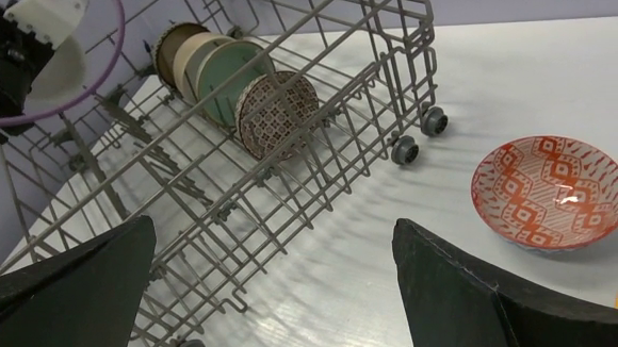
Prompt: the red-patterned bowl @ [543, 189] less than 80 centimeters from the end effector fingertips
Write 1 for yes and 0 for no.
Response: 1

